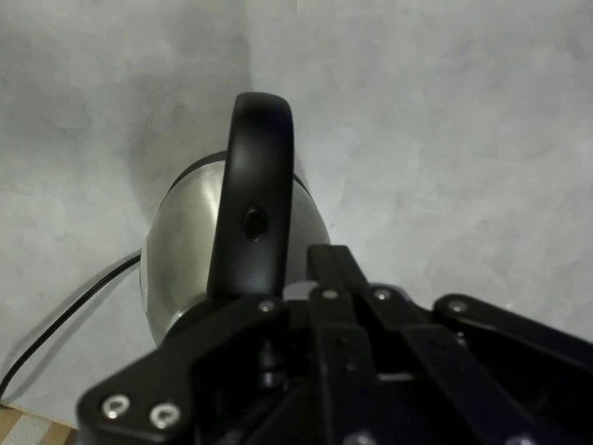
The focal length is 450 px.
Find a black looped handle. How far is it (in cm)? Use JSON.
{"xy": [259, 142], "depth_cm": 24.1}
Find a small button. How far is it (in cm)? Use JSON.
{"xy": [254, 223], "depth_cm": 23.7}
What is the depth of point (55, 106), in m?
0.43
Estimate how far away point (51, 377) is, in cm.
53.7
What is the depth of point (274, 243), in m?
0.24
